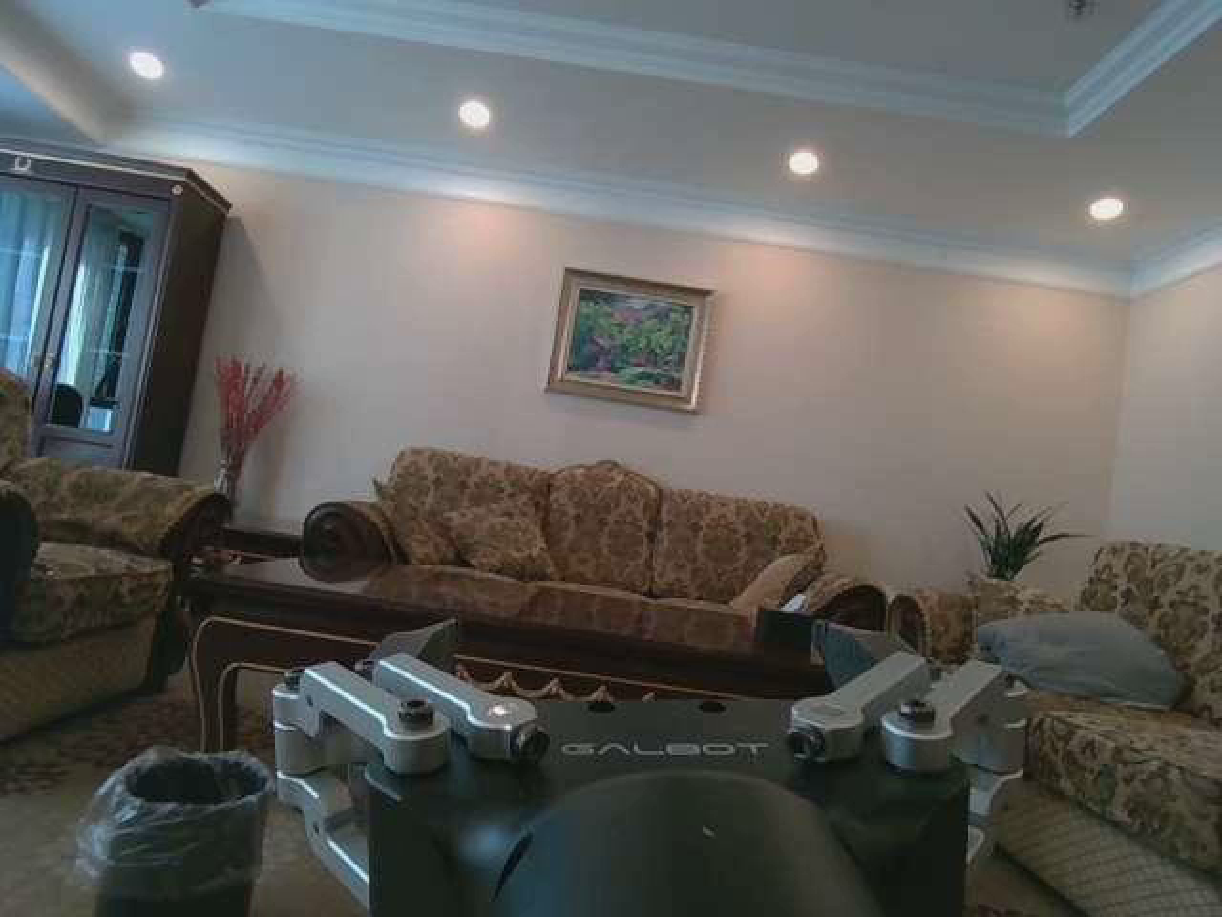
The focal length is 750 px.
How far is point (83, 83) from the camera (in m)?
3.477
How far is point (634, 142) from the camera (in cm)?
335.7
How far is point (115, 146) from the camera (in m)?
3.726
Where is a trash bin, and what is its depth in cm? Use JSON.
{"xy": [176, 828], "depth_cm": 102.3}
